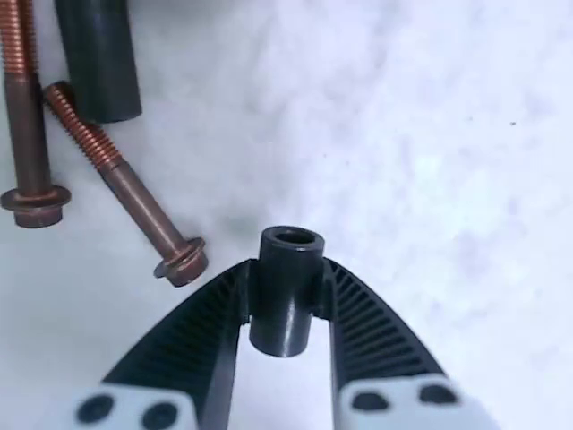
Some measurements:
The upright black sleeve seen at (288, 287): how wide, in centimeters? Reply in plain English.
That'd be about 2.2 cm.
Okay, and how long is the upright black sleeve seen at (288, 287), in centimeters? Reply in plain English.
Somewhere around 3.9 cm.
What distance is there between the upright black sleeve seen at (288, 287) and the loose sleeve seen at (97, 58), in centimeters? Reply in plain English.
Straight line: 7.9 cm.
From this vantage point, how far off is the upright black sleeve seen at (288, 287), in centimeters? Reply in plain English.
11.6 cm.
